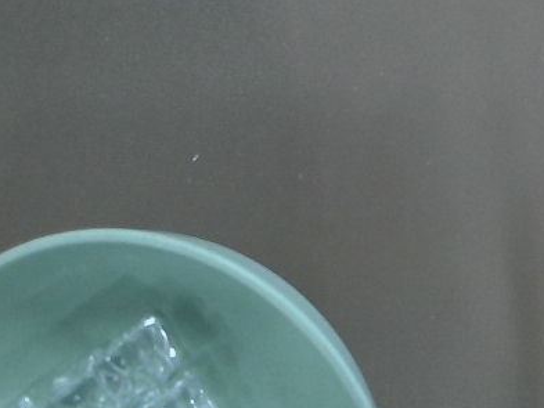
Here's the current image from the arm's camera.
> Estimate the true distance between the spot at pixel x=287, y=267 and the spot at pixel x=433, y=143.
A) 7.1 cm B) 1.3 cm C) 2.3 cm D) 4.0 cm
A
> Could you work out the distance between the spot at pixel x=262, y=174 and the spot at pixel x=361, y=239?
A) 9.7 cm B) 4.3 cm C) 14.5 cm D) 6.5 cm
B
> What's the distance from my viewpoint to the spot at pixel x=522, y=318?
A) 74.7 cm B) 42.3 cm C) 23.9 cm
C
